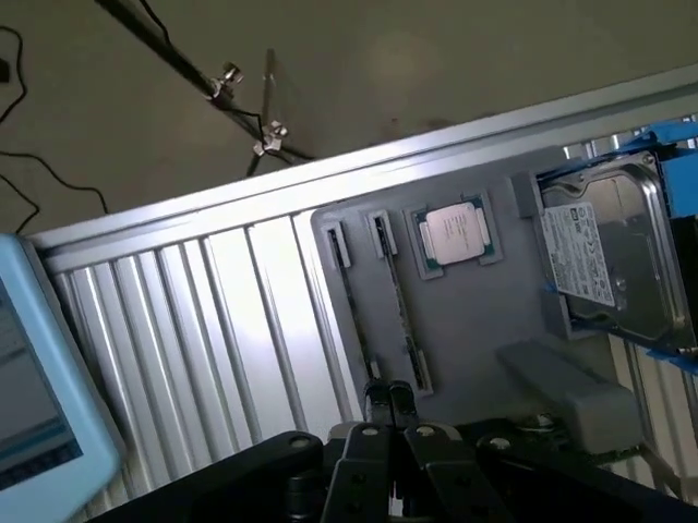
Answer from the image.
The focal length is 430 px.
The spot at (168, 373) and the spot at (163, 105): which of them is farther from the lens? The spot at (163, 105).
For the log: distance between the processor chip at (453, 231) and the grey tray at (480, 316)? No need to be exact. 7 cm.
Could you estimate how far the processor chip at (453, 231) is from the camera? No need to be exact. 32 cm.
